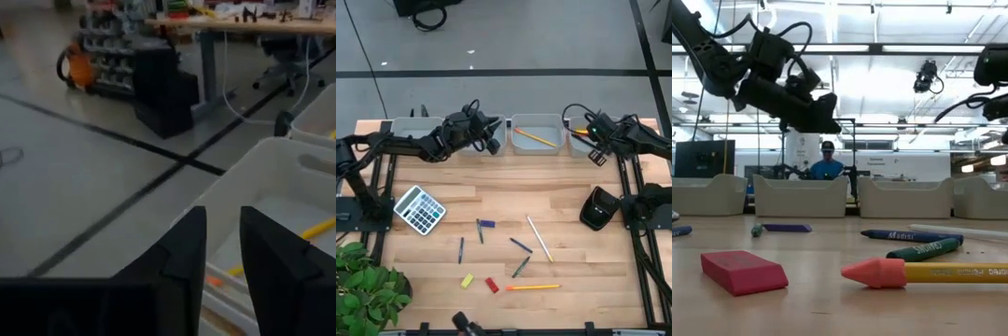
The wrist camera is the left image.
To line the gripper up with the yellow stick at 319,227 in its own frame, it must move 114 mm down.
The lateral move that lines the hand up with the bin at 292,200 is 103 mm to the right.
For alignment with the yellow stick at 319,227, the direction of travel is right.
Moving straight along its axis, the tool tip reaches the level of the bin at 292,200 after 243 mm.
